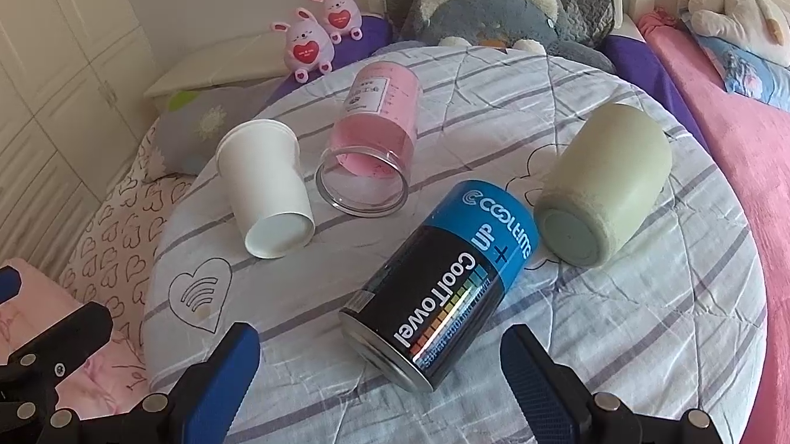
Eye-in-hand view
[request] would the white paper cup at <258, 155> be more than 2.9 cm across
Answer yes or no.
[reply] Yes
